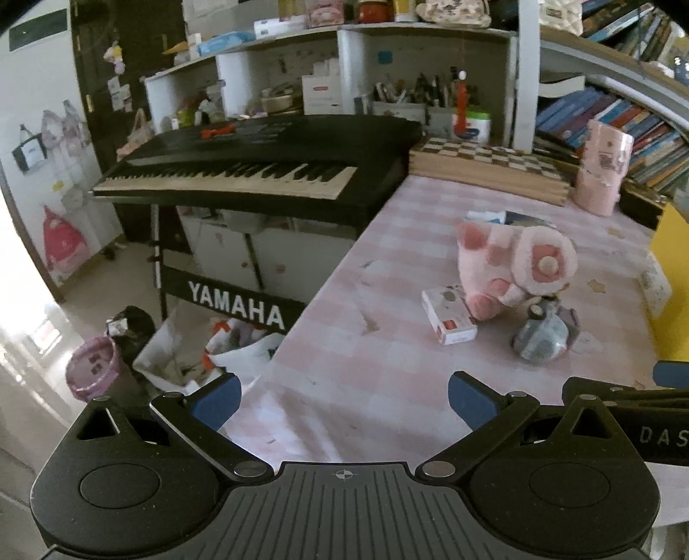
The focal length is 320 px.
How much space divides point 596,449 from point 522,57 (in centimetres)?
65.5

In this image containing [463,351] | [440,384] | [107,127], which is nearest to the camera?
[440,384]

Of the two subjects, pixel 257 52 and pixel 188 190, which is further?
pixel 257 52

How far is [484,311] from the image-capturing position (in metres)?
0.246

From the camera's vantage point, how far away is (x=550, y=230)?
0.209 metres

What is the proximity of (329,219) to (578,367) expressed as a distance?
37.3cm

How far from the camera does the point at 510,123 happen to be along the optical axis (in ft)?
1.751

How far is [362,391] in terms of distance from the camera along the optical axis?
0.730 ft

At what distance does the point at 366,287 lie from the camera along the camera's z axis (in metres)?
0.309

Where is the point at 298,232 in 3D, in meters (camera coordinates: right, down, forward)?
(-0.151, -0.205, 1.002)

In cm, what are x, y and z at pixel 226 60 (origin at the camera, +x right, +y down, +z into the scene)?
(-35.0, -69.2, 70.4)

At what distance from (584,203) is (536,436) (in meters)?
0.547

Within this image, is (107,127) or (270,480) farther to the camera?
(107,127)

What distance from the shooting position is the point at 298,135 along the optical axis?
2.024ft

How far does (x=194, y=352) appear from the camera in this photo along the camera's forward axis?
44.40 inches

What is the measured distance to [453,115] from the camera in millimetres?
670

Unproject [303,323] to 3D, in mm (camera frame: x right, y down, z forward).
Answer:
(-37, 23, 277)

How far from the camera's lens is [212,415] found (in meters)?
0.108

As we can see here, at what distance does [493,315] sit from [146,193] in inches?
28.81

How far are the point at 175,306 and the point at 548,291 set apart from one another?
121.8 centimetres

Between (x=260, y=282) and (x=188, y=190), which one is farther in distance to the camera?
(x=260, y=282)

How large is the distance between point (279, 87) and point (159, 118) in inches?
19.19

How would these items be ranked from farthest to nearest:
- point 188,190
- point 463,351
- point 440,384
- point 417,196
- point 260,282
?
point 260,282, point 188,190, point 417,196, point 463,351, point 440,384
